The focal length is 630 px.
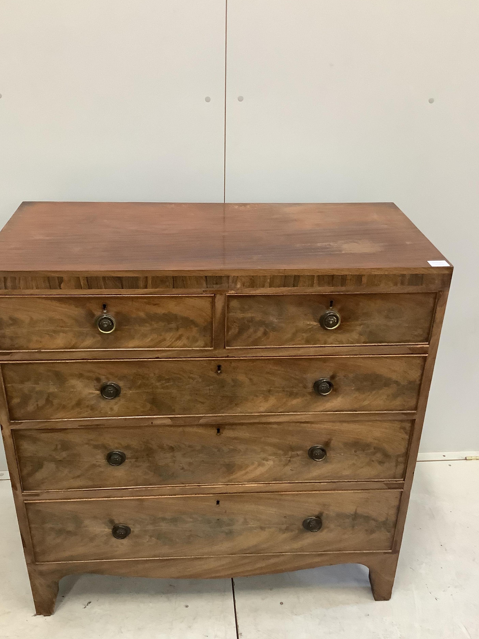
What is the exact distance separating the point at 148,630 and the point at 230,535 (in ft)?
1.23

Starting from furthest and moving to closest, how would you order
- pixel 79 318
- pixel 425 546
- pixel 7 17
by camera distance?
pixel 425 546 → pixel 7 17 → pixel 79 318

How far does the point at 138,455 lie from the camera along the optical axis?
5.39 ft

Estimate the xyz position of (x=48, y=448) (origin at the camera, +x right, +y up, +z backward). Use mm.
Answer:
(-489, -330, -1603)

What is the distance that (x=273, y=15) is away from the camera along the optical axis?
176 cm

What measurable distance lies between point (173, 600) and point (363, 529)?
24.3 inches

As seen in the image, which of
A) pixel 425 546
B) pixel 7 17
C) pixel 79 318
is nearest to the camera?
pixel 79 318

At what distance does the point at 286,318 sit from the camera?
1.49m

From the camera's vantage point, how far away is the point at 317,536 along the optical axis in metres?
1.80

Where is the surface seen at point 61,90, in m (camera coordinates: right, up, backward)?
(-0.51, 0.65, -1.80)

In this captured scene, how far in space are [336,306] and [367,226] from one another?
32 cm

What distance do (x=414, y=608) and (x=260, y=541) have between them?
1.78 ft

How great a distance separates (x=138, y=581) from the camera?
6.45ft

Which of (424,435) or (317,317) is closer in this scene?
(317,317)

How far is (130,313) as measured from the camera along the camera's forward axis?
1.45 metres

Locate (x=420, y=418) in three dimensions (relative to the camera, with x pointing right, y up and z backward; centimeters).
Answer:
(48, -26, -166)

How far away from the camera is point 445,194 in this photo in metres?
2.05

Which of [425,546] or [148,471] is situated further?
[425,546]

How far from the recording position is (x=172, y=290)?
1.42 meters

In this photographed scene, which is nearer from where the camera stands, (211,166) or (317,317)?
(317,317)

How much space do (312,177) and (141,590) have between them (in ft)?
4.55

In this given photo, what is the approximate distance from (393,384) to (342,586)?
30.3 inches

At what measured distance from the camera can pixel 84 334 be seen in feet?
4.81
